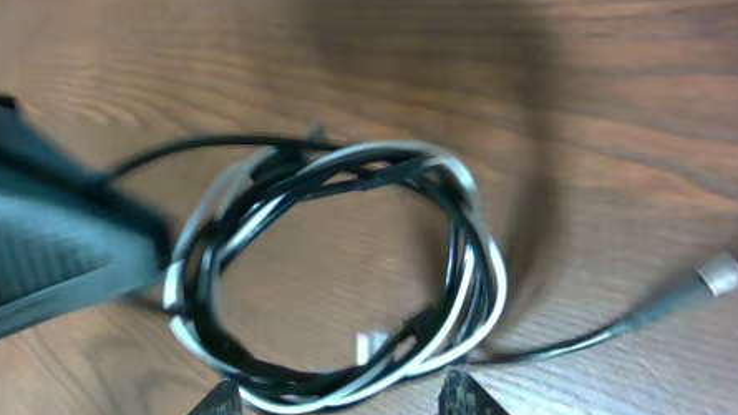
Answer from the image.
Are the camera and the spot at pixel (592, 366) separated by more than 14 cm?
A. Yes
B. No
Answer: A. Yes
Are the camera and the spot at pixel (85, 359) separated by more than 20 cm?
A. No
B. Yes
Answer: B. Yes
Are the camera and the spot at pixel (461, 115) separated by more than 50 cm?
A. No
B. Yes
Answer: A. No
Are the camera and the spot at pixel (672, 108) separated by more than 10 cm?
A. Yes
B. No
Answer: A. Yes
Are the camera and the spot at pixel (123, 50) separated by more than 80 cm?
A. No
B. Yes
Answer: A. No
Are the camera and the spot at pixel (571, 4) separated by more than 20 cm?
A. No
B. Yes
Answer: B. Yes
